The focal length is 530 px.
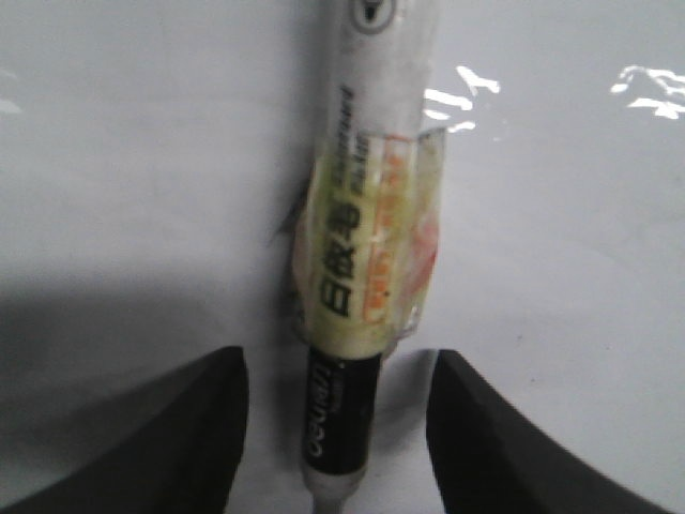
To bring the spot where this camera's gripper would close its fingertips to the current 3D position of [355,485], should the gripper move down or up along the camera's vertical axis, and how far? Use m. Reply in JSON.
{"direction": "down", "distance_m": 0.017}

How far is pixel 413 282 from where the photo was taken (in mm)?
106

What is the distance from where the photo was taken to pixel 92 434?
12.5 cm

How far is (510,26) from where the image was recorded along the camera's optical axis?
10.4cm

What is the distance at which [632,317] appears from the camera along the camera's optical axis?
5.19 inches

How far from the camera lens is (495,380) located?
0.133 metres

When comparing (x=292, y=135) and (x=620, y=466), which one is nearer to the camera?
(x=292, y=135)

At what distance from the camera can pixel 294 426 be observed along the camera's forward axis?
0.131 metres

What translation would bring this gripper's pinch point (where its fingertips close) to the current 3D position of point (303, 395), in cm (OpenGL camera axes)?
(-0.9, -0.6, -1.2)

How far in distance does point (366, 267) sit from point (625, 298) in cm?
7.7

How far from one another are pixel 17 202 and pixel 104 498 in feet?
0.219

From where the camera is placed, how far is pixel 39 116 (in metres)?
0.100

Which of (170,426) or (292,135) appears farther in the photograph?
(292,135)

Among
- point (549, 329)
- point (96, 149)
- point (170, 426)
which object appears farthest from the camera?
point (549, 329)

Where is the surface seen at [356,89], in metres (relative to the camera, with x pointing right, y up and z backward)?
(0.002, 0.023, -0.082)

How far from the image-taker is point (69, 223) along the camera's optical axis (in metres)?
0.107

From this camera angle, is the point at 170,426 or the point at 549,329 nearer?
the point at 170,426

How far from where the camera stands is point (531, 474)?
71 mm

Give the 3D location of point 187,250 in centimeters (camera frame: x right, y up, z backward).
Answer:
(-3.3, -0.3, -11.2)

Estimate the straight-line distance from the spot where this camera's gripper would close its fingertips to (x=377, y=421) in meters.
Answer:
0.022

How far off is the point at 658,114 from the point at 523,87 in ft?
0.104

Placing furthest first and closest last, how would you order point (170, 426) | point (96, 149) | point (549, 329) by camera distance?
1. point (549, 329)
2. point (96, 149)
3. point (170, 426)

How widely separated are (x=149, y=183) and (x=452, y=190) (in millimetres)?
63

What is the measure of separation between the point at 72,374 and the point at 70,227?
0.035 meters

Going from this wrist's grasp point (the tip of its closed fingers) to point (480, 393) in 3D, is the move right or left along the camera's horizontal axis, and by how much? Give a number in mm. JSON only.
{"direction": "right", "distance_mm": 25}

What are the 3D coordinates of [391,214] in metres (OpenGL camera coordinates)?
(0.008, 0.003, -0.087)

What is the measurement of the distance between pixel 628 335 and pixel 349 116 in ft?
0.319
